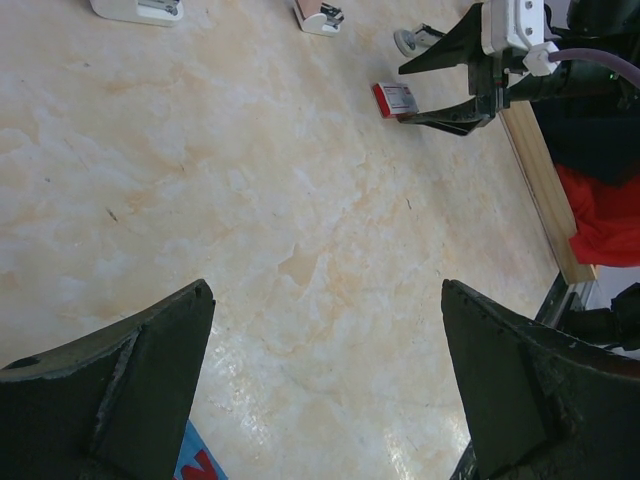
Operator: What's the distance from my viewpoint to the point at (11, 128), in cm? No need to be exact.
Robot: 19 centimeters.
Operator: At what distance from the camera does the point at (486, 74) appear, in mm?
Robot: 370 millimeters.
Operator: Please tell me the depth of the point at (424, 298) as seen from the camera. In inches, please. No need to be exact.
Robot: 16 inches.
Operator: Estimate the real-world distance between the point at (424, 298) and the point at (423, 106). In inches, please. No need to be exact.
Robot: 11 inches.
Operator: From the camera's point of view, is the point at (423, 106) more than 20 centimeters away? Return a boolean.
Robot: True
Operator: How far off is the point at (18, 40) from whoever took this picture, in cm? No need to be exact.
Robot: 21 centimeters.
